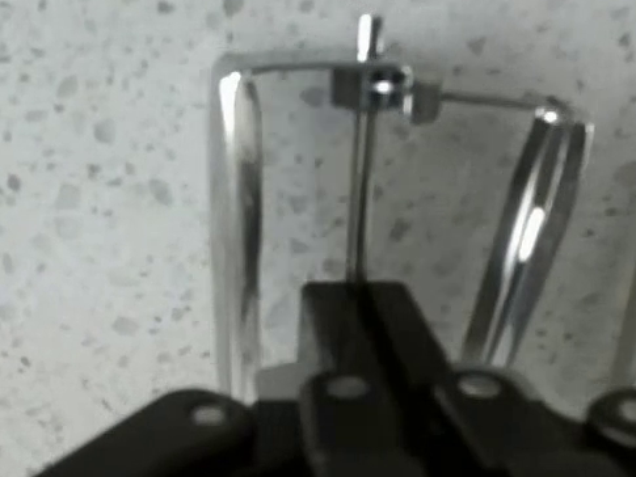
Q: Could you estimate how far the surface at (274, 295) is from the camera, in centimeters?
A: 18.3 centimeters.
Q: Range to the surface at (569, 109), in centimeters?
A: 17.8 centimeters.
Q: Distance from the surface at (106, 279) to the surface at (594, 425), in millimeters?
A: 90 millimeters.
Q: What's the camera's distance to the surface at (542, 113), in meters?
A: 0.177 meters.
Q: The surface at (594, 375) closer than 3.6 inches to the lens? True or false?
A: False.
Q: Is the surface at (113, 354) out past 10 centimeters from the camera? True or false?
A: True.
